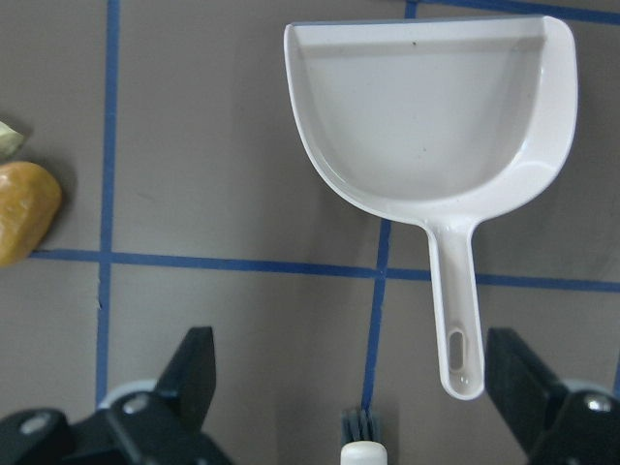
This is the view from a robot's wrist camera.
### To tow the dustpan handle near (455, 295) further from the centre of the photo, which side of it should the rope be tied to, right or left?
right

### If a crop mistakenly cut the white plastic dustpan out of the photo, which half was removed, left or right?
right

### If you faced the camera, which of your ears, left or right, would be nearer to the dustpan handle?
left

